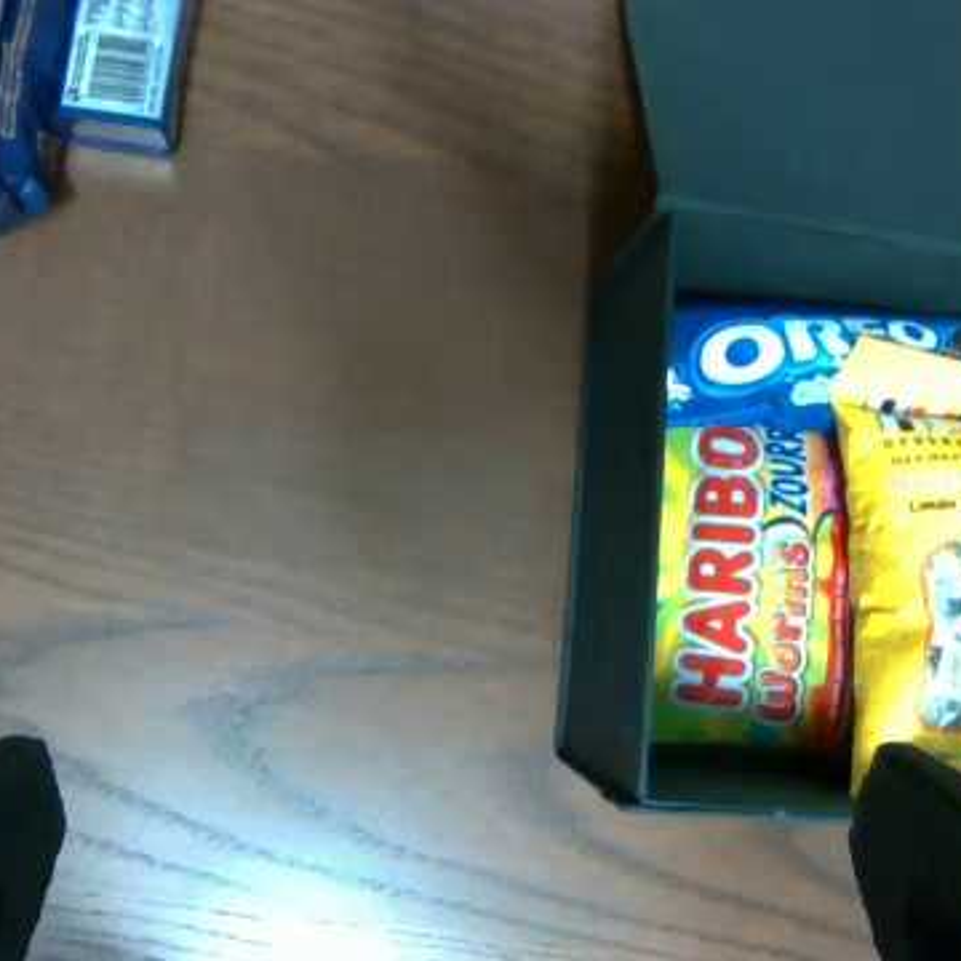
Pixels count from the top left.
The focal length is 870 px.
<question>Suppose the dark blue packet located at column 12, row 121 is moved to where the blue Oreo packet located at column 754, row 351 now sits. Which way does it go in the image, right or left?</question>
<answer>right</answer>
<question>If the photo is flipped horizontally, on which side of the dark blue packet located at column 12, row 121 would the blue Oreo packet located at column 754, row 351 appear: left or right?</question>
<answer>left</answer>
